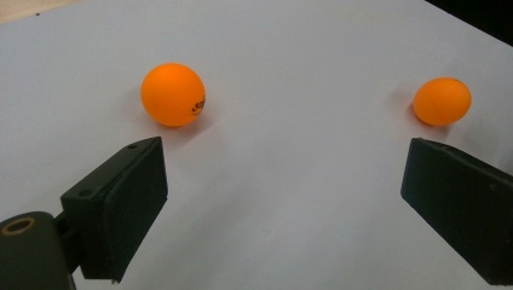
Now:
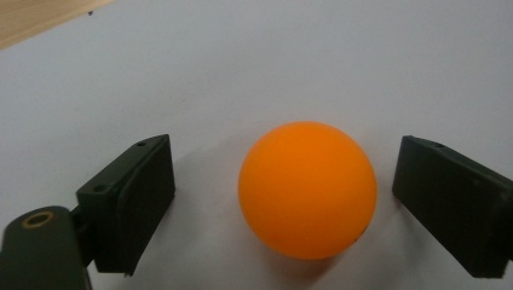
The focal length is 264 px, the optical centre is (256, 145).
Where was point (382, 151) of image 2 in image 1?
[225, 91]
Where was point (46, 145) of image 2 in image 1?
[15, 90]
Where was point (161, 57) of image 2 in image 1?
[94, 43]
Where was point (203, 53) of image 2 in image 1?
[122, 42]
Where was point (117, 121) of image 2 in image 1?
[66, 77]
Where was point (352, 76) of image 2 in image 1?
[213, 57]
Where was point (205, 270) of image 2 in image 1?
[126, 144]
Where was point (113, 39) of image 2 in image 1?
[57, 31]
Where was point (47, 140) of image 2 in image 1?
[16, 87]
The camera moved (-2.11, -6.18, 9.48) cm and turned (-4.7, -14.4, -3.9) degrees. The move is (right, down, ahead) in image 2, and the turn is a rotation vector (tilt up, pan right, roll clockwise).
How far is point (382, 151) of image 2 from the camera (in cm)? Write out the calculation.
Match in image 1: (225, 91)
Lens distortion: small
Corrected for the turn = (225, 91) rotated by (4.7, 14.4, 3.9) degrees = (296, 68)
Parallax in x = 296 - 382 = -86 px
Pixels from centre = 296 - 256 = 40 px
Depth = (focal length * move right - pixels from centre * move ahead) / parallax = (264 * (-2.11) - 40 * 9.48) / (-86) = (-557.04 - 379.2) / (-86) = -936.24 / (-86) = 10.9 cm
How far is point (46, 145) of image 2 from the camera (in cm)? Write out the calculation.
Match in image 1: (15, 90)
Lens distortion: small
Corrected for the turn = (15, 90) rotated by (4.7, 14.4, 3.9) degrees = (116, 66)
Parallax in y = 66 - 145 = -79 px
Pixels from centre = 66 - 145 = -79 px
Depth = (focal length * move down - pixels from centre * move ahead) / parallax = (264 * (-6.18) - (-79) * 9.48) / (-79) = (-1631.52 - (-748.92)) / (-79) = -882.6 / (-79) = 11.2 cm
